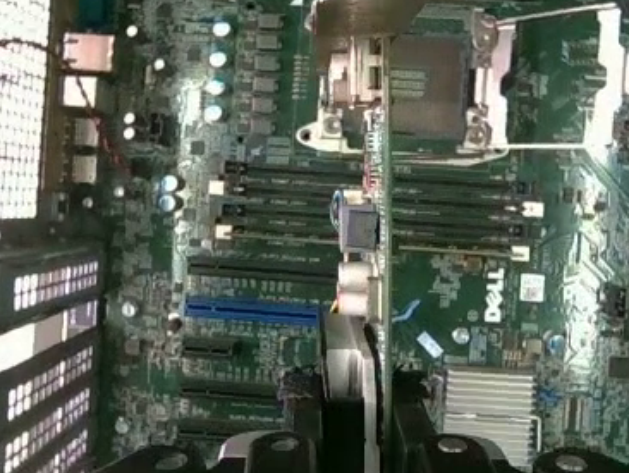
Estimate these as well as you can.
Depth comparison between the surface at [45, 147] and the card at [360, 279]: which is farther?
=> The surface at [45, 147].
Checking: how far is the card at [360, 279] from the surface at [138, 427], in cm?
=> 22.7 centimetres.
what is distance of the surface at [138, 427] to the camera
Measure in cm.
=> 34.5 centimetres.
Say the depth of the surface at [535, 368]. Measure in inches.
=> 13.1 inches.
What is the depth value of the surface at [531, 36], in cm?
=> 32.5 centimetres.
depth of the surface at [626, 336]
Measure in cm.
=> 32.9 centimetres.
